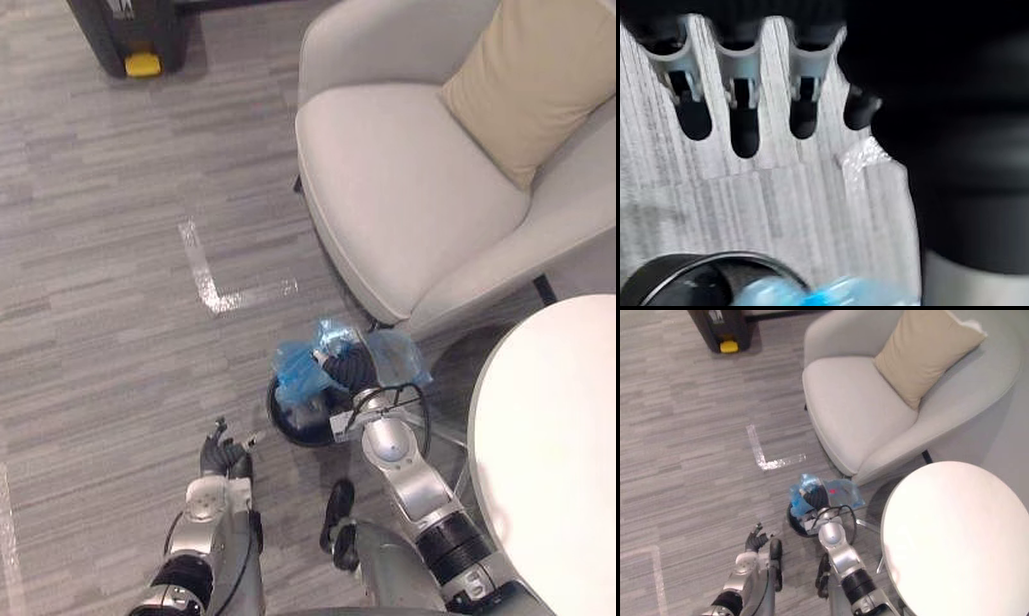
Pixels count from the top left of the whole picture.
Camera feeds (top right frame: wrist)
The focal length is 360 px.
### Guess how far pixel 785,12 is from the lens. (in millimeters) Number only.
77

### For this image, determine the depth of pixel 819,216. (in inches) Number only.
26.4

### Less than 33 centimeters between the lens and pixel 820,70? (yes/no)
yes

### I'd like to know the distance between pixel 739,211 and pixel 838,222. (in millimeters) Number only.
206

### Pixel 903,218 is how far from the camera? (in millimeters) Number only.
800

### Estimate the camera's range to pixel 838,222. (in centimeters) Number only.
69.5

